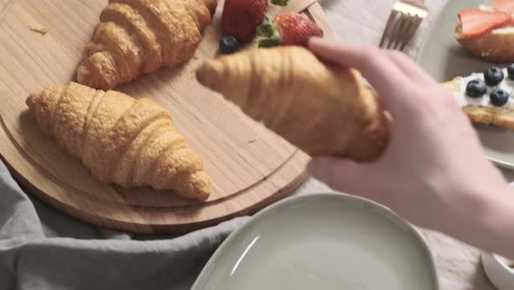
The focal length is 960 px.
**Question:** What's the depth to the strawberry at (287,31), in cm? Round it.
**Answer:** Estimated at 84 centimetres.

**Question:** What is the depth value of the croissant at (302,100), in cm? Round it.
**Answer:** It's 56 centimetres away.

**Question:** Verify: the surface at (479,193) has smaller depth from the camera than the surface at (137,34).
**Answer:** Yes

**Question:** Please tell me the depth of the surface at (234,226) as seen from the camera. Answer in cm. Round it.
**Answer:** Estimated at 74 centimetres.

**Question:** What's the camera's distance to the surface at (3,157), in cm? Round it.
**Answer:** Somewhere near 77 centimetres.

